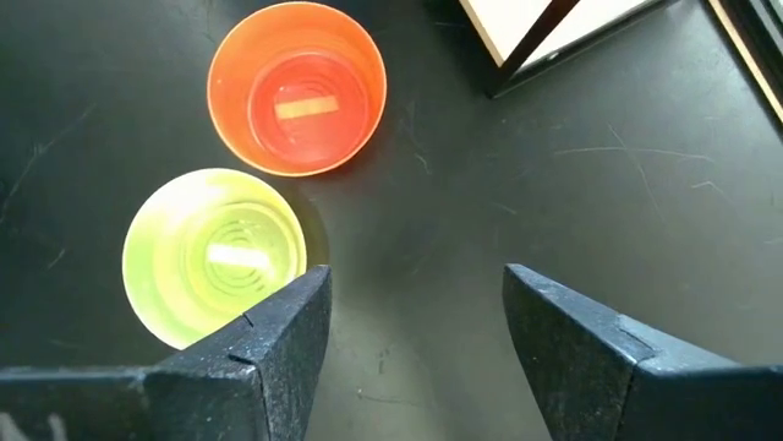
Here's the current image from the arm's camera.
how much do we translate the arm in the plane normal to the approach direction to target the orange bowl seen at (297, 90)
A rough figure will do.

Left: 8 centimeters / up: 4 centimeters.

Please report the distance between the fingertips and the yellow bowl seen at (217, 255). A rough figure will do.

~23 centimeters.

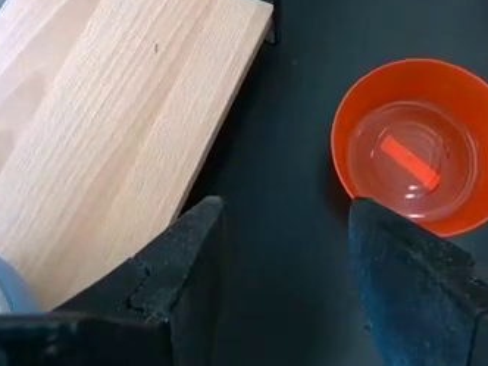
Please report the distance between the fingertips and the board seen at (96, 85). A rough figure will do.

~26 centimeters.

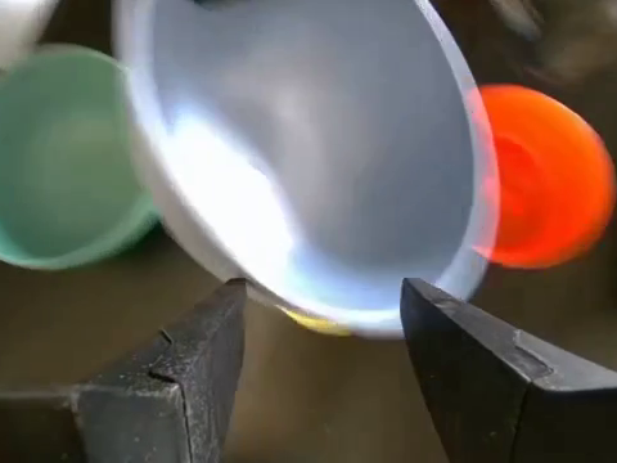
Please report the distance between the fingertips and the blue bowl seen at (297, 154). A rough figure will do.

~10 centimeters.

